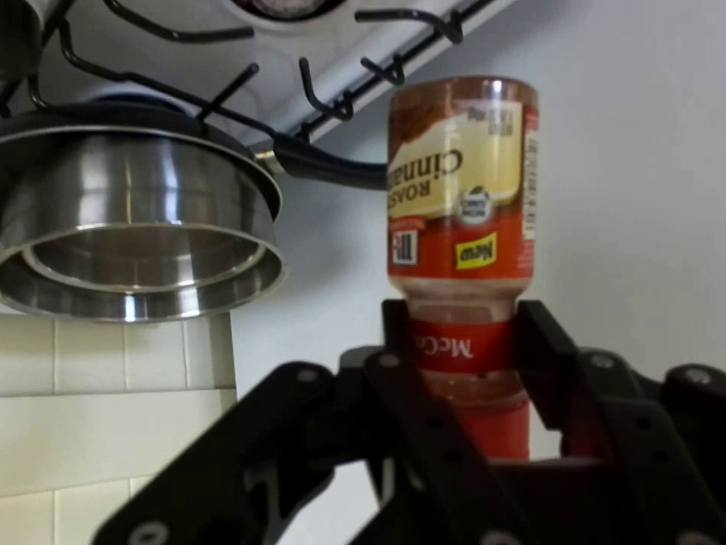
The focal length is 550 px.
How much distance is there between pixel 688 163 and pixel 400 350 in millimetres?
380

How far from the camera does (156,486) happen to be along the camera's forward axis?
0.088 metres

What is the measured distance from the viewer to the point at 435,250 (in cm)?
14.8

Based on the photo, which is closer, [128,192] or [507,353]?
[507,353]

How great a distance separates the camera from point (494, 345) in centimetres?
15.2

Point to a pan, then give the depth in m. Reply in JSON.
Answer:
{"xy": [60, 120], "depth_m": 0.343}

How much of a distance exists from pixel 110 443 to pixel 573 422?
65.6cm

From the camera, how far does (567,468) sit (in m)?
0.095

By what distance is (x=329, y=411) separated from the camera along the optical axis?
116 millimetres

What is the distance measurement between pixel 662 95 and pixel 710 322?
0.580 feet

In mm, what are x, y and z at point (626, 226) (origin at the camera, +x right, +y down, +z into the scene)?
(207, -36, 437)

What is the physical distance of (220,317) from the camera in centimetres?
80.4

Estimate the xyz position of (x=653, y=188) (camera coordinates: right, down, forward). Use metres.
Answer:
(0.224, -0.065, 0.429)

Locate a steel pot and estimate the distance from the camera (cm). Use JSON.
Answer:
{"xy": [131, 189], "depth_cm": 34.8}

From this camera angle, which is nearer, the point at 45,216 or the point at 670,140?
the point at 45,216

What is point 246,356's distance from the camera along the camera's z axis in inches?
28.50

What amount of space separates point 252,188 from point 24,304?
20.1cm

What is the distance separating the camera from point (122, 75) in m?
0.401

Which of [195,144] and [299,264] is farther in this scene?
[299,264]
